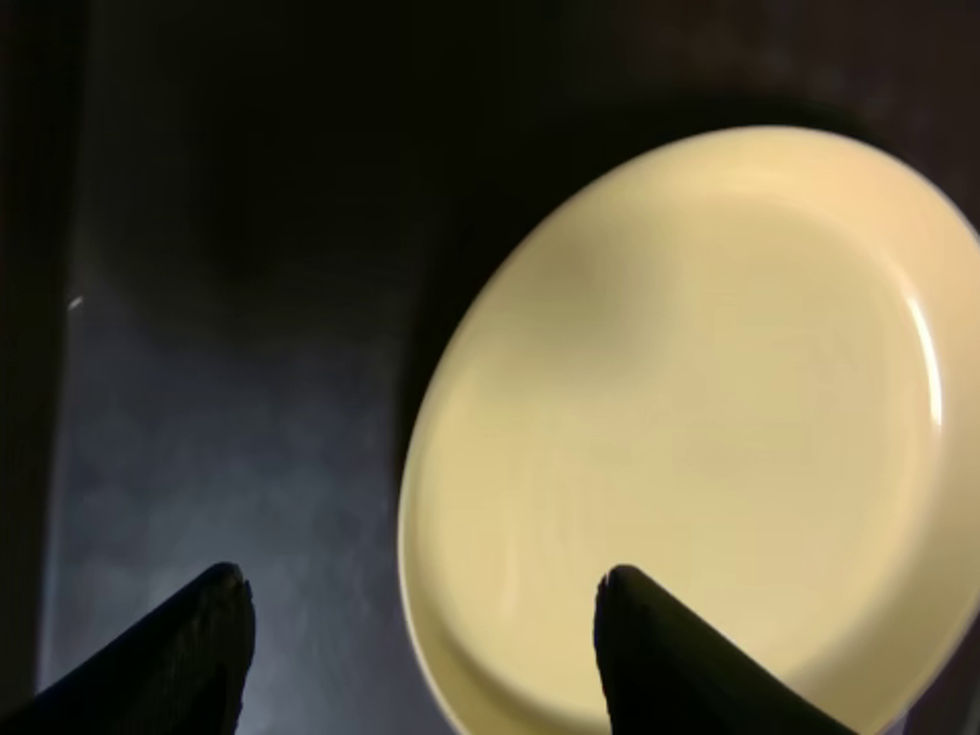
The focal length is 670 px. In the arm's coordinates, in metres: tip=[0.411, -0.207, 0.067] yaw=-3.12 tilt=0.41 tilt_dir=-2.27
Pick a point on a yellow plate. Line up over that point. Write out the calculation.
Yellow plate: pixel (725, 407)
Going straight down, the gripper lands at: (333, 463)
Error right in the image ≈ 0.109 m
Error up in the image ≈ 0.010 m
Image right, in the arm's axes = (cos(yaw), sin(yaw)) = (cos(-3.12), sin(-3.12)) = (-1.000, -0.022)
Image up, in the arm's axes = (-sin(yaw), cos(yaw)) = (0.022, -1.000)
Move = error right × image right + error up × image up = 0.109 × (-1.000, -0.022) + 0.010 × (0.022, -1.000) = (-0.109, -0.012) m
Goal = tip + move = (0.411, -0.207) + (-0.109, -0.012) = (0.302, -0.219) m
Length of the move = √((-0.109)² + (-0.012)²) = 0.110 m
Lined up to begin with (within 0.02 m)? 0.110 ≥ 0.02, so no
